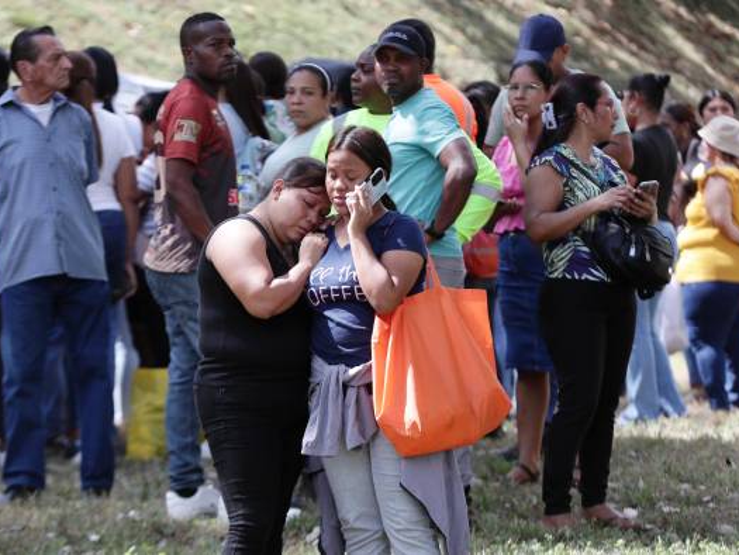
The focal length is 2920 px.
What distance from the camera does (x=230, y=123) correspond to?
14918 mm

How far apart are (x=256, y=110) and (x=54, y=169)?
1.11 metres

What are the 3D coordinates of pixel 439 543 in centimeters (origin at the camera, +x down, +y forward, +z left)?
(95, 1040, -25)

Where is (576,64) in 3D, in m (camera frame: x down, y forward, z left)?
(-2.49, 34.14, -2.42)

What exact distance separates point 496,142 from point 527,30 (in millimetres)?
714

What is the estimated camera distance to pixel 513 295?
15.7 meters

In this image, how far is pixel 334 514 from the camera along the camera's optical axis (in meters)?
10.3

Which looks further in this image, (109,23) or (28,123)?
(109,23)

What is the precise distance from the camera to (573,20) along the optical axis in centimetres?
3688

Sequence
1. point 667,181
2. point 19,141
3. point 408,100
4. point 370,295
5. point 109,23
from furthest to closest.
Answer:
point 109,23 → point 667,181 → point 19,141 → point 408,100 → point 370,295

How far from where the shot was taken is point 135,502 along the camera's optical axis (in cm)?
1488

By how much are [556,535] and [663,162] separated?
5.20m

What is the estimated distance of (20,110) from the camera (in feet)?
49.3

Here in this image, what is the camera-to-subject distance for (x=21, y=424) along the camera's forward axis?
1512 cm

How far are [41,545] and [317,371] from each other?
134 inches

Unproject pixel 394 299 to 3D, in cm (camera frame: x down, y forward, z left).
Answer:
(7, 966, -8)

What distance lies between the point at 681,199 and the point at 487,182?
8663 mm

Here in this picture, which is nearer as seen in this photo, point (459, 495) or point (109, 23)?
point (459, 495)

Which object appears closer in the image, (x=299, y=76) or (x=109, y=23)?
(x=299, y=76)

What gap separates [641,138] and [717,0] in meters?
22.9

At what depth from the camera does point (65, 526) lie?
13720 mm

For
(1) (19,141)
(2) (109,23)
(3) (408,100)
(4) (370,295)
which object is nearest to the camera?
(4) (370,295)

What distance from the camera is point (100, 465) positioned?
1535 cm
